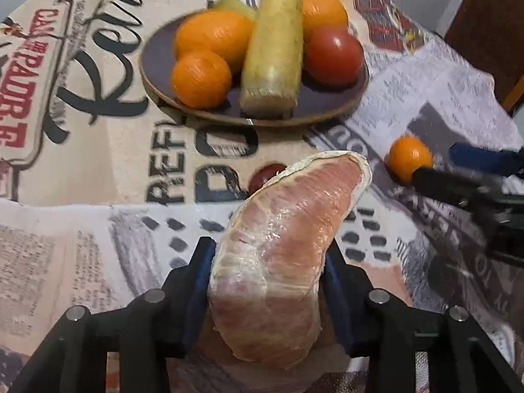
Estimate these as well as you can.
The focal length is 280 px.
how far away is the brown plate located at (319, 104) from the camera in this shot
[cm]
I'd estimate 18.7cm.
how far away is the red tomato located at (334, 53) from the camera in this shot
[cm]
I'd estimate 18.6cm.
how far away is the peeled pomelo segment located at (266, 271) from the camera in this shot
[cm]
I'd estimate 9.3cm.
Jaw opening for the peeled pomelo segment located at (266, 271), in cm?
I'd put it at 3.9cm.
